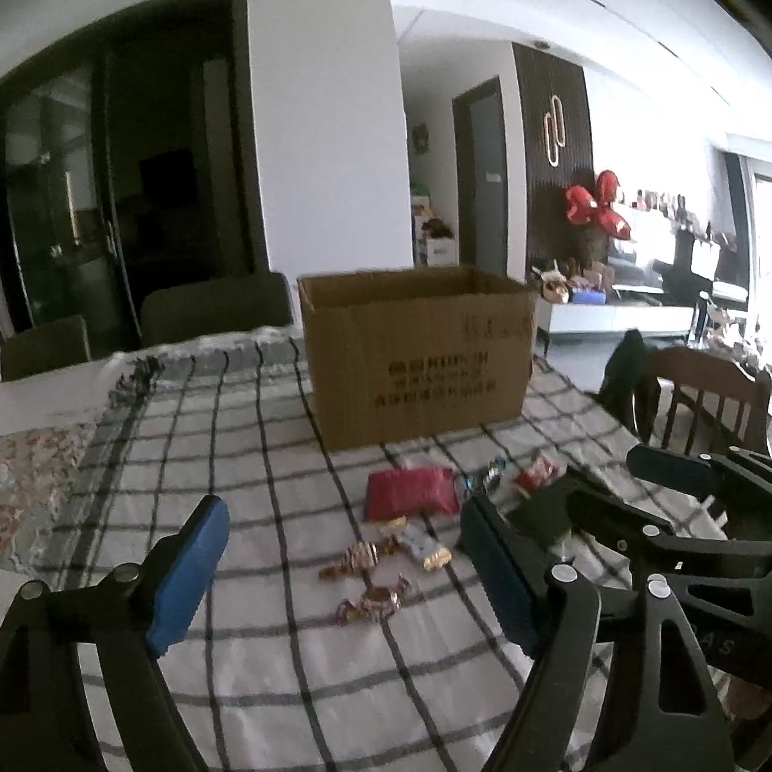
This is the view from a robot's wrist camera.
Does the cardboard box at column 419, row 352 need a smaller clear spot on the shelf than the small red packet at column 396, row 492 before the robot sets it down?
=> no
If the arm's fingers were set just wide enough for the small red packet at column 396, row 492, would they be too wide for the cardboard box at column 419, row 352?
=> no
